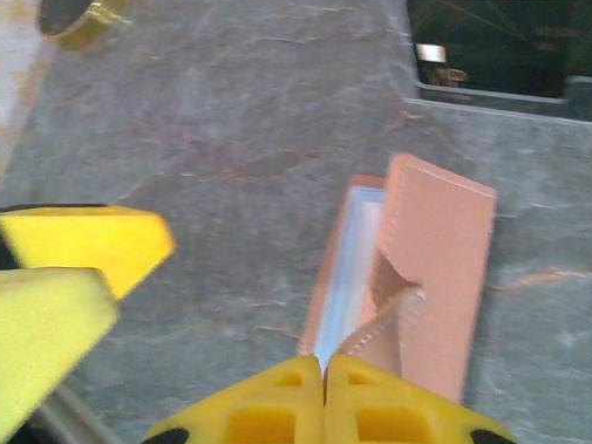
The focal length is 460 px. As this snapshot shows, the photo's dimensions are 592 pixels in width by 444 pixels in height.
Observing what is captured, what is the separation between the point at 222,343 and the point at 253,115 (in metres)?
0.15

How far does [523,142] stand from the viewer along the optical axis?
0.20 metres

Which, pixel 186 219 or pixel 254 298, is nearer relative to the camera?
pixel 254 298

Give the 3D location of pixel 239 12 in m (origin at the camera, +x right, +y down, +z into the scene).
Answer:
(-0.042, -0.158, 0.342)

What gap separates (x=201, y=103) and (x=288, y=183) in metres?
0.11

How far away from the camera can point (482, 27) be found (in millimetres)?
183

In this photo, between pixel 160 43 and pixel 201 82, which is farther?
pixel 160 43

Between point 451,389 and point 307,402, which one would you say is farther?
point 451,389

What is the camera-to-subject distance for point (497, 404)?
184 mm

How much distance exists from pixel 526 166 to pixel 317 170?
114mm

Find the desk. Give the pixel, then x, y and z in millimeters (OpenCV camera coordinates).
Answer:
(243, 106), at (-36, -80, 315)

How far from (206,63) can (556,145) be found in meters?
0.26

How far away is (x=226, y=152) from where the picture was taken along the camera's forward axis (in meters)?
0.31

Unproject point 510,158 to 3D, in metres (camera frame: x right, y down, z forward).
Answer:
(0.098, -0.029, 0.202)

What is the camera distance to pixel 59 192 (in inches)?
16.93

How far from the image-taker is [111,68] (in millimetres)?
431

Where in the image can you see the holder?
(447, 239)

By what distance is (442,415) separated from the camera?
67 mm

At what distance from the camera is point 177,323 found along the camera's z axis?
302 millimetres
